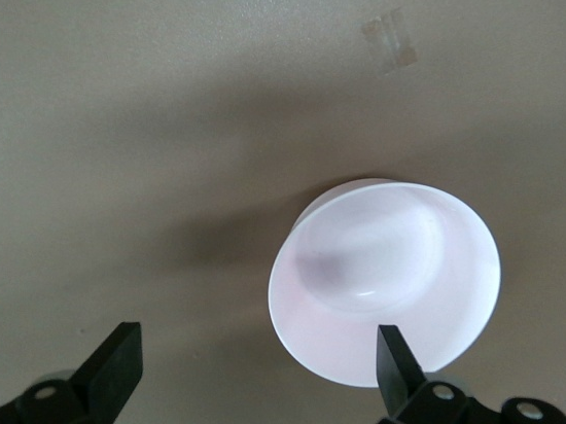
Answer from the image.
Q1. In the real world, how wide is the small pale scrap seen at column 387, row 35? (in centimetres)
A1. 2.2

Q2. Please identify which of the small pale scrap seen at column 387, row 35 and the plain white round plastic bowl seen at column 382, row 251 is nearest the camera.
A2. small pale scrap

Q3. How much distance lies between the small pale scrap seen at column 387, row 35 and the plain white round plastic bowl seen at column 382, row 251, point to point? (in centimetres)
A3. 12.7

